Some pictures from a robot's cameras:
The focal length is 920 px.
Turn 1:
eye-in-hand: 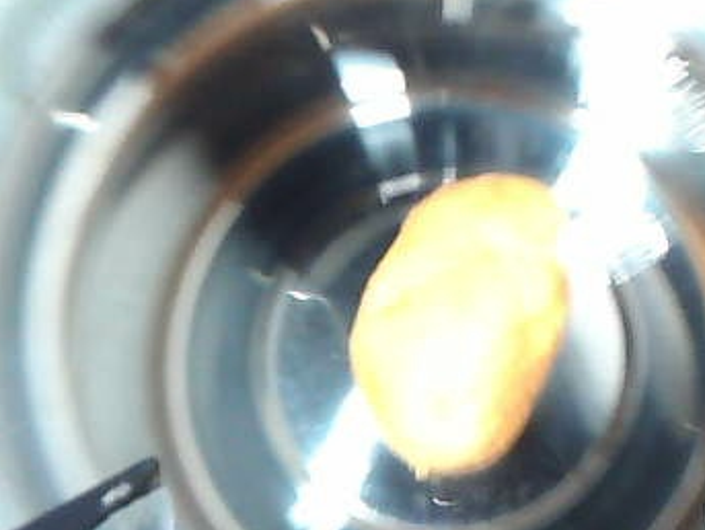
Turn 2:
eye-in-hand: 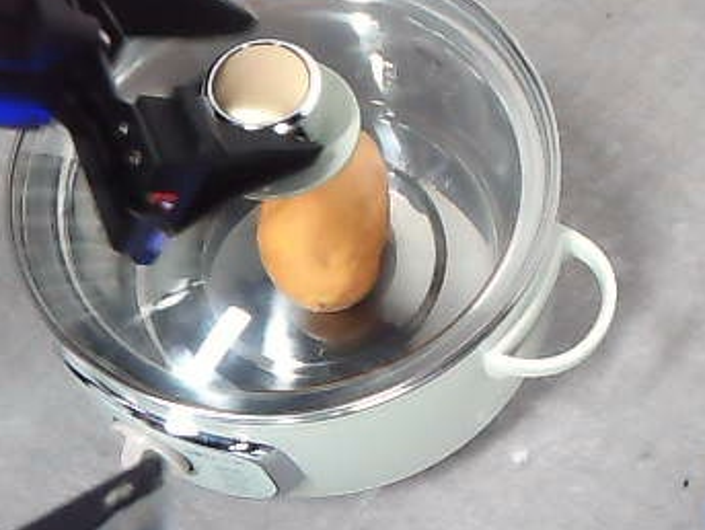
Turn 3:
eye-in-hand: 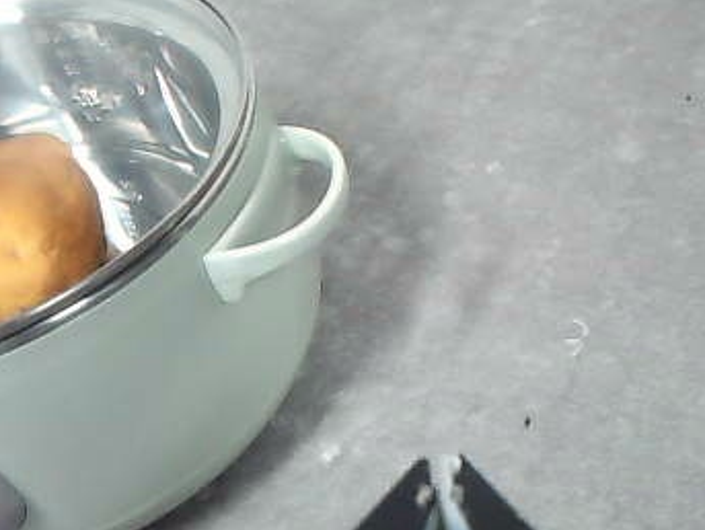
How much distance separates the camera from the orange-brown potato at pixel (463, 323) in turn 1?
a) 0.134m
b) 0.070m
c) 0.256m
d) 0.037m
c
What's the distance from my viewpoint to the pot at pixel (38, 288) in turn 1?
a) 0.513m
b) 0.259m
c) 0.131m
b
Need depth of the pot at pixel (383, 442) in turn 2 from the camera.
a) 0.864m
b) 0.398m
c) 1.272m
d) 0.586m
b
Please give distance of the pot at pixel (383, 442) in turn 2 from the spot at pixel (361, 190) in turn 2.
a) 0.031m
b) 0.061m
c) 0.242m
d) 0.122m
d
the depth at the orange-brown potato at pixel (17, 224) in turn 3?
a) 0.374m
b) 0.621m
a
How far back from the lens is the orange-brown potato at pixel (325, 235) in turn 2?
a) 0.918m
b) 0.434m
b
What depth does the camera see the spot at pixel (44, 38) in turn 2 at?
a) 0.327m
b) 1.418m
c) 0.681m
a
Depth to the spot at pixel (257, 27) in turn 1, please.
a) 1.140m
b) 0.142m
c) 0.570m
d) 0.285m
d
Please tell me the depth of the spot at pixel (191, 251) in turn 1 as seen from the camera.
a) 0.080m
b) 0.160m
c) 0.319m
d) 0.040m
c
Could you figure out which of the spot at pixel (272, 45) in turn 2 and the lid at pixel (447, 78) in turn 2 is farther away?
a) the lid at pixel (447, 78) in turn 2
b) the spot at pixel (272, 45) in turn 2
a
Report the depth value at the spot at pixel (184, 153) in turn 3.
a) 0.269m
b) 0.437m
b
